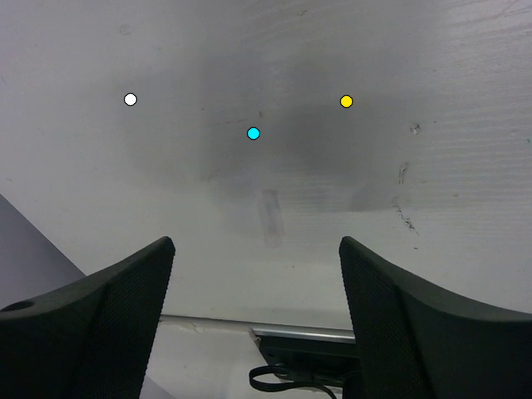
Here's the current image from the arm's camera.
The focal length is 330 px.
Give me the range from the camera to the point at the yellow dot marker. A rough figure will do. approximately 0.12 metres
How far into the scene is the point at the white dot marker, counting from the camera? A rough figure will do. approximately 0.15 metres
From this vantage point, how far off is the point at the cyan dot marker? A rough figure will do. approximately 0.14 metres
